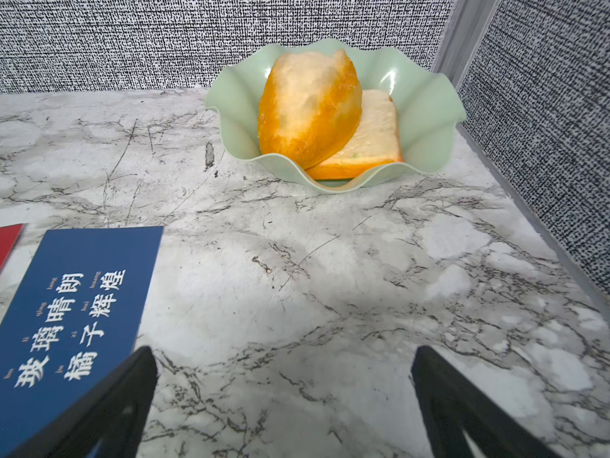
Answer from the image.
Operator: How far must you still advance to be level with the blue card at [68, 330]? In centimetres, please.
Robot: ~5.8 cm
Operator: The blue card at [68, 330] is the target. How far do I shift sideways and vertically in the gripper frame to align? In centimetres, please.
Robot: left: 14.2 cm, down: 5.1 cm
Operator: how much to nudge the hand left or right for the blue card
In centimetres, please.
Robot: left: 14.2 cm
